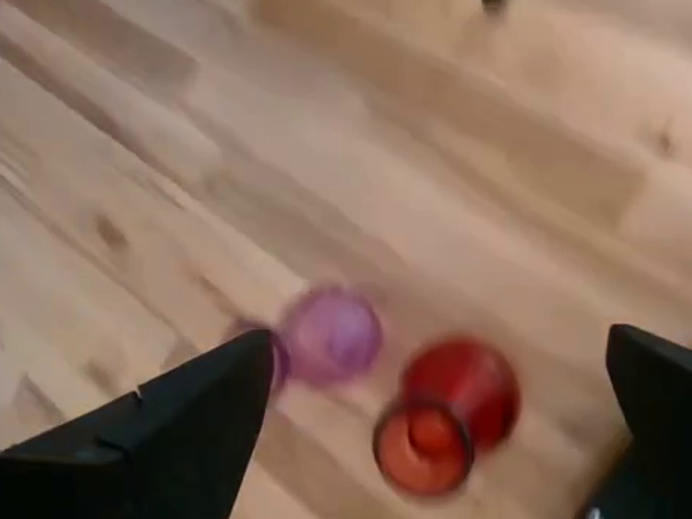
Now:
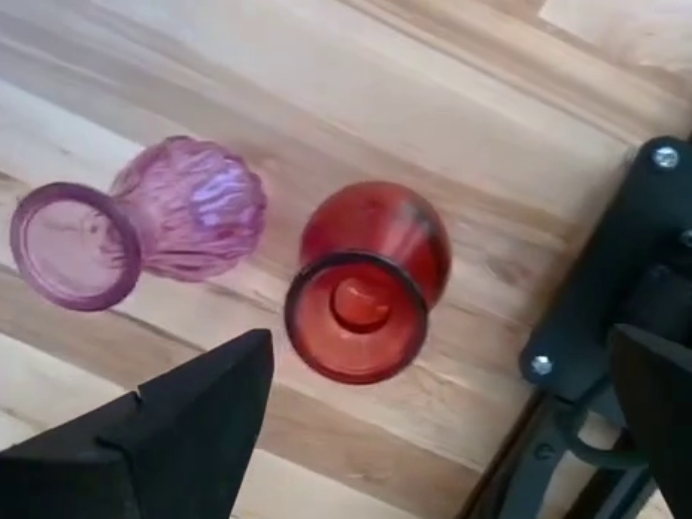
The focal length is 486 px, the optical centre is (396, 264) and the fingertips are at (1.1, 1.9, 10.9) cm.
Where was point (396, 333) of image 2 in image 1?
[449, 466]
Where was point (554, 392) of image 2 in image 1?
out of view
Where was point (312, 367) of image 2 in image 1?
[384, 476]
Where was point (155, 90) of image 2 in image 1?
[322, 242]
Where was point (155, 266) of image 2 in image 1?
[299, 376]
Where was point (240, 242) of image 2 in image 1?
[357, 366]
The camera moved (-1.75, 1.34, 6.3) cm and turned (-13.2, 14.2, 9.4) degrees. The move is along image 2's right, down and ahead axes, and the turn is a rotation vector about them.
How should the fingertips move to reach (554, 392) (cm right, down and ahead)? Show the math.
Match in image 1: out of view, so can't triangulate
Depth ~ 23.2 cm
Right of the camera = (x - centre x) * depth / focal length = (554 - 396) * 23.2 / 486 = 7.5 cm
Down from the camera = (y - centre y) * depth / focal length = (392 - 264) * 23.2 / 486 = 6.1 cm
Offset = (right, down, depth) - fingertips = (7.5, 6.1, 23.2) - (1.1, 1.9, 10.9) = (6.4, 4.2, 12.3) cm
Between the fingers? no
